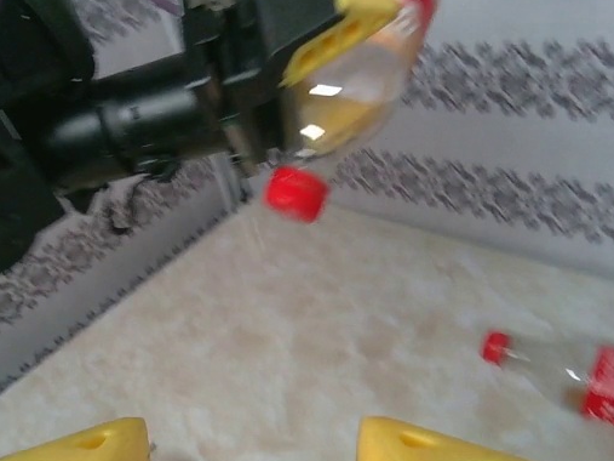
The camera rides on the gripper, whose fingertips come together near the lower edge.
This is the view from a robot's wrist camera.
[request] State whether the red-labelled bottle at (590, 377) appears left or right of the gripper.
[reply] right
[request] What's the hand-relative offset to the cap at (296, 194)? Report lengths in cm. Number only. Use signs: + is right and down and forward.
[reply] (+2.2, -0.3, +14.7)
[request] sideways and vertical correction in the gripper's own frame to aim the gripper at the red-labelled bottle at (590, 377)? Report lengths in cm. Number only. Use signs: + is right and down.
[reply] (+26.2, +16.6)
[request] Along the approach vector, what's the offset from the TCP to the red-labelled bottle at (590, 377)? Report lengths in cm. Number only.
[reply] 21.7
